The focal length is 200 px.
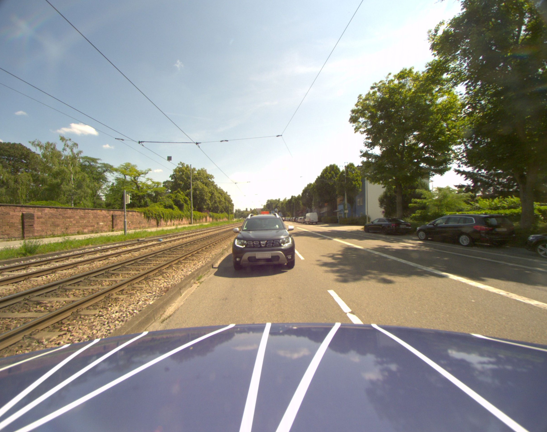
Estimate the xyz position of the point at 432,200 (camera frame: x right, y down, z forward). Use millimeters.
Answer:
(16102, -1537, 21316)

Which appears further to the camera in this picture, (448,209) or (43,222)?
(448,209)

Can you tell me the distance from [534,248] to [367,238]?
7.63 metres

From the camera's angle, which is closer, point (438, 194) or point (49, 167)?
point (438, 194)

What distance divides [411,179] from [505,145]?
29.5 ft

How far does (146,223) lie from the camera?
24.1 m

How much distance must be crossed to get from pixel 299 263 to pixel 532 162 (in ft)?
38.6

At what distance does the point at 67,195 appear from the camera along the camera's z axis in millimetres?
34522

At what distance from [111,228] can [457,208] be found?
3406cm

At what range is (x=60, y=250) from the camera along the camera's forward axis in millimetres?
8674

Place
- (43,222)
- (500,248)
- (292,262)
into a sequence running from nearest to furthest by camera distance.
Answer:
(292,262), (500,248), (43,222)

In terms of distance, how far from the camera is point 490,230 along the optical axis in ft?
32.0

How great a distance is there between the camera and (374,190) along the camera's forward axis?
3747 cm

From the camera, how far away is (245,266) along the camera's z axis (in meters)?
5.28

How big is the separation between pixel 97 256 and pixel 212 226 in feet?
75.4

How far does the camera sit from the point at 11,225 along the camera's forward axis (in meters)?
11.2

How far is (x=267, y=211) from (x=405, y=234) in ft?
161

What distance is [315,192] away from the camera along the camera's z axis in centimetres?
5765

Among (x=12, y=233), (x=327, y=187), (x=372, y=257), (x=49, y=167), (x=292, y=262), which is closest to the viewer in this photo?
(x=292, y=262)

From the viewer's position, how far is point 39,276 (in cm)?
541

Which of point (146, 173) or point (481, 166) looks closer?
point (481, 166)

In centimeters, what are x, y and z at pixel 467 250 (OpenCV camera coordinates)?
(925, 168, 997)

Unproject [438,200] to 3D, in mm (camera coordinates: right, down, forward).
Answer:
(16364, -1534, 20829)
